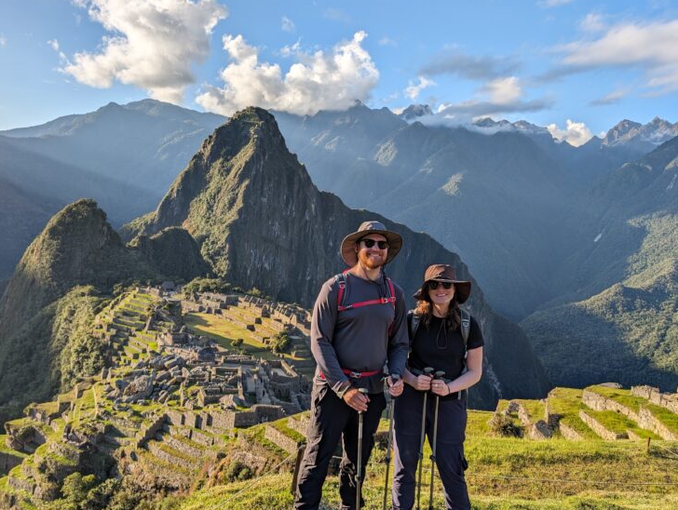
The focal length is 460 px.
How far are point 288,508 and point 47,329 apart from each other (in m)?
72.4

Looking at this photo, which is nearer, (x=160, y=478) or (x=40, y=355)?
(x=160, y=478)

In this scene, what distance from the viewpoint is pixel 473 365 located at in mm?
5497

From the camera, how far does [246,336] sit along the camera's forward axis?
4539 centimetres

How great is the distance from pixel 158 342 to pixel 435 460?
1504 inches

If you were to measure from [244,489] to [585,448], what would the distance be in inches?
361

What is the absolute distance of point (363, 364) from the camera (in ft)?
16.6

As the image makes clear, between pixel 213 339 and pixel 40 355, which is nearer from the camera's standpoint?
pixel 213 339

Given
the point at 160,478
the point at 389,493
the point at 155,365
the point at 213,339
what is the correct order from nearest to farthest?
1. the point at 389,493
2. the point at 160,478
3. the point at 155,365
4. the point at 213,339

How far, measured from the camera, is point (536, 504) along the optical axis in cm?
709

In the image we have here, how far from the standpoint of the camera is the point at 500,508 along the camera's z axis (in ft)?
22.2

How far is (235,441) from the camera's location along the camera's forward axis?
1593cm

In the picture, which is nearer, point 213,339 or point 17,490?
point 17,490

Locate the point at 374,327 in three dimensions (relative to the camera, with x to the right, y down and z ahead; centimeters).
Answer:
(39, 81, 509)

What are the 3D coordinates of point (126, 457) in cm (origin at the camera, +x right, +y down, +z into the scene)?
(-888, 848, 1856)

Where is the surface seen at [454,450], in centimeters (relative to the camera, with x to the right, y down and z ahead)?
(136, 234, 542)

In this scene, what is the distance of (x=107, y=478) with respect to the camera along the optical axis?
18.2 metres

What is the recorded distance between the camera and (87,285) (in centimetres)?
7475

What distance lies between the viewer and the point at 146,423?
20.0 m

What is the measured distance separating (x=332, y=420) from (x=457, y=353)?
5.51 feet

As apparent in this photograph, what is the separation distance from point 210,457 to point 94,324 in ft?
142

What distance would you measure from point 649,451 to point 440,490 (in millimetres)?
7300

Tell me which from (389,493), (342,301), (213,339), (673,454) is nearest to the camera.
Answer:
(342,301)
